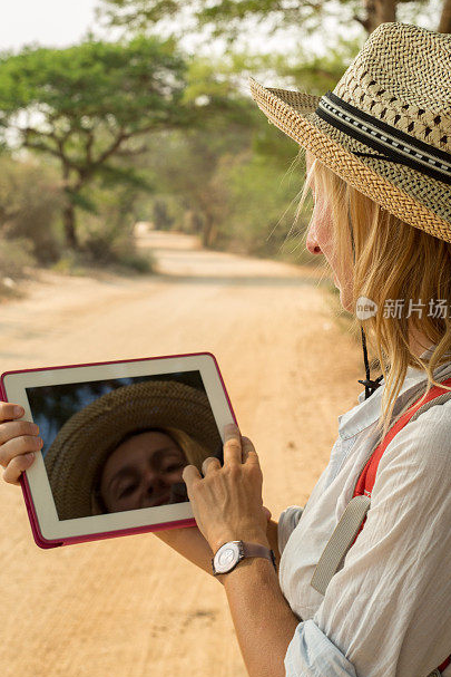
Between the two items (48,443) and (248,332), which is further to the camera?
(248,332)

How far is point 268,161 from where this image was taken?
2115 cm

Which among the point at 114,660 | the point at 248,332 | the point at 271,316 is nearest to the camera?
the point at 114,660

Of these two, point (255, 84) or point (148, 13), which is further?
point (148, 13)

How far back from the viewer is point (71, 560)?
3934mm

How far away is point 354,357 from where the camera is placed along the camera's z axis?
880cm

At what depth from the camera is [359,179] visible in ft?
4.00

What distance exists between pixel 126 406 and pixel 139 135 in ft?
91.5

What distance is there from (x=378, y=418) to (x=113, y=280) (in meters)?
19.2

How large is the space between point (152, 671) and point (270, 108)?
2240mm

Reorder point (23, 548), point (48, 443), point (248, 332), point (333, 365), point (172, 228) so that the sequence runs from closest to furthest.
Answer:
point (48, 443), point (23, 548), point (333, 365), point (248, 332), point (172, 228)

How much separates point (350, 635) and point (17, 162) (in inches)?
859

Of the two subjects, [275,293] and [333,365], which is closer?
[333,365]

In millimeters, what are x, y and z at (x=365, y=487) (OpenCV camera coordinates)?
(213, 226, 1213)

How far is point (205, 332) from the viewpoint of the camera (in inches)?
418

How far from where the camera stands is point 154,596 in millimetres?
3570

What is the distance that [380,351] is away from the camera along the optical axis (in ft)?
4.36

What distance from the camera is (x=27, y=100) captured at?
23.1m

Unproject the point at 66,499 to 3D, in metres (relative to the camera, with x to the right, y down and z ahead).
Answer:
(-0.29, 0.29, 1.47)

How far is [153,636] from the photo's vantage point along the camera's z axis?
3.22 meters

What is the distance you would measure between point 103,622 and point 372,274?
2534mm

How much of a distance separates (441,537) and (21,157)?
23.2 metres

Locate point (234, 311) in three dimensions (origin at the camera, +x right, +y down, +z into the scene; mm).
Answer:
(149, -449, 13320)
